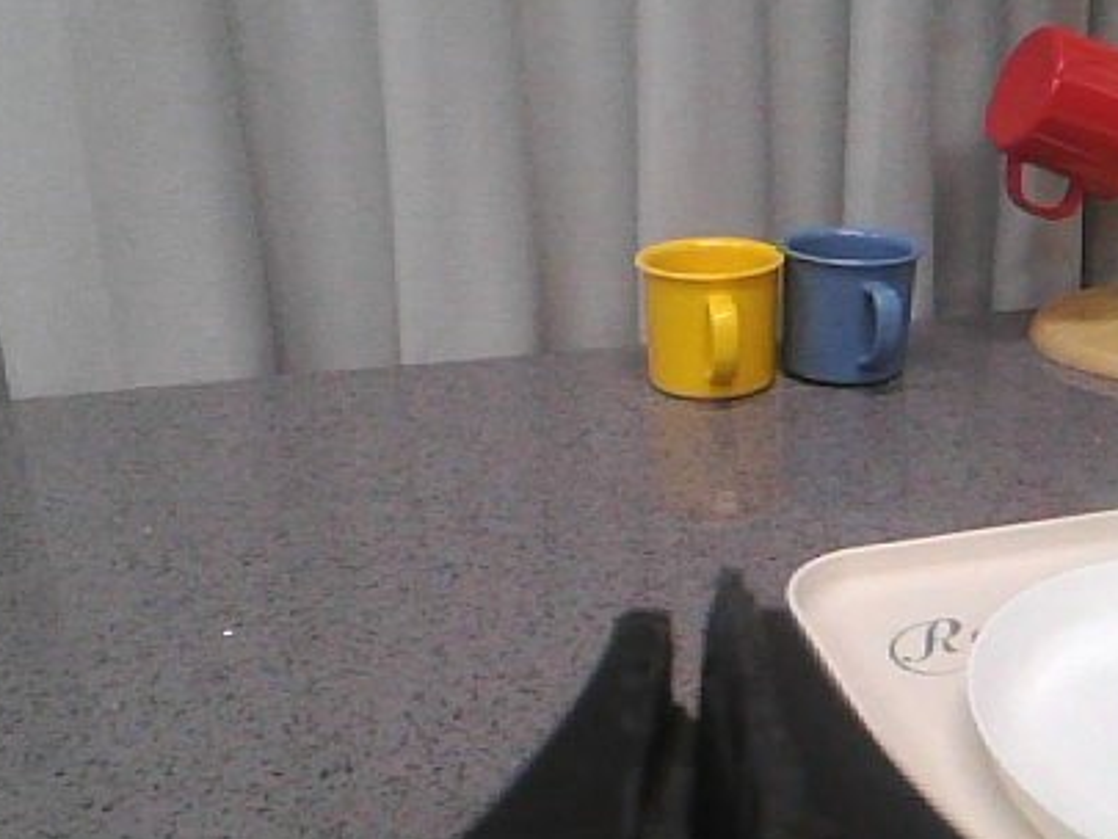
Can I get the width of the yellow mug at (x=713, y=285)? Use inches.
2.6in.
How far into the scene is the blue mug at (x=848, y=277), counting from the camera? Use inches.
27.0in.
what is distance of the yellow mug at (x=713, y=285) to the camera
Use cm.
66.5cm.
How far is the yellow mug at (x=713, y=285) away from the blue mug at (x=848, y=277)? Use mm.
72mm.
